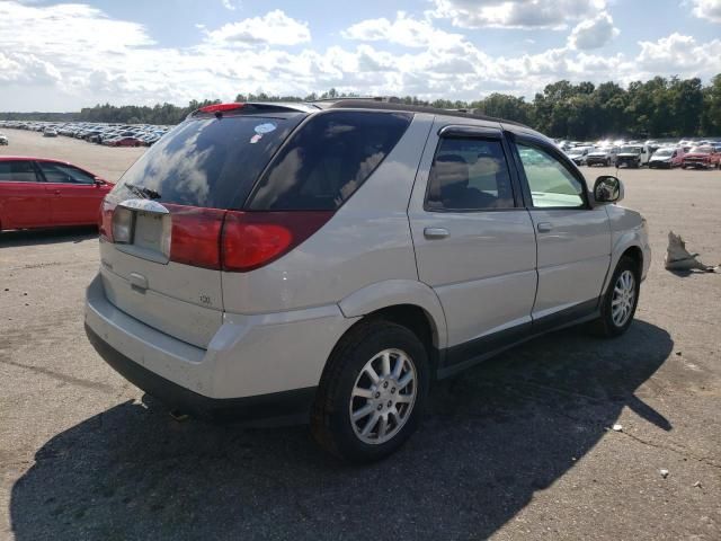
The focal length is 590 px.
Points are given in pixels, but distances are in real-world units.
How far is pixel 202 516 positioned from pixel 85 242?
28.2ft

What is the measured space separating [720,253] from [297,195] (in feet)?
30.3

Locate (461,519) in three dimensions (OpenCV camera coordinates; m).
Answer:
(0.48, 1.17, 2.77)

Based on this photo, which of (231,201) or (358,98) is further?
(358,98)

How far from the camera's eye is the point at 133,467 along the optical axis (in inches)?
123

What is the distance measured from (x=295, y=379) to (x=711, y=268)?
7628 mm

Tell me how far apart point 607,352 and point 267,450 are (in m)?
3.19

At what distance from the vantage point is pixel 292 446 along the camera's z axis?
341 centimetres

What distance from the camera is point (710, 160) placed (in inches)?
1580

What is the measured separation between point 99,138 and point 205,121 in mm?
82600

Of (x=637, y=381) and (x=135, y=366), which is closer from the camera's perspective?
(x=135, y=366)

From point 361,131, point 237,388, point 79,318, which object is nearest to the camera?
point 237,388

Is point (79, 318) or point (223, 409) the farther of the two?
point (79, 318)

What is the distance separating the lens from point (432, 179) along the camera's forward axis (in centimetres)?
336

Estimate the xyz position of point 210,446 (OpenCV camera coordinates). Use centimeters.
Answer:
(-87, 102, 338)

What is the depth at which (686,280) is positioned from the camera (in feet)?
25.6

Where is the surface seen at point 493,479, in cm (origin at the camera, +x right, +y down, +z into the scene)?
(71, 111, 311)

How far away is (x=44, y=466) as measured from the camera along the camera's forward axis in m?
3.14

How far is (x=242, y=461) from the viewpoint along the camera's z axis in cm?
324

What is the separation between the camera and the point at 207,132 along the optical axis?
326 cm

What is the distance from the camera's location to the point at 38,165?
1059cm

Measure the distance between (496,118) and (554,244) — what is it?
992mm

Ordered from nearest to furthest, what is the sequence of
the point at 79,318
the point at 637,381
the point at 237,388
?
the point at 237,388, the point at 637,381, the point at 79,318
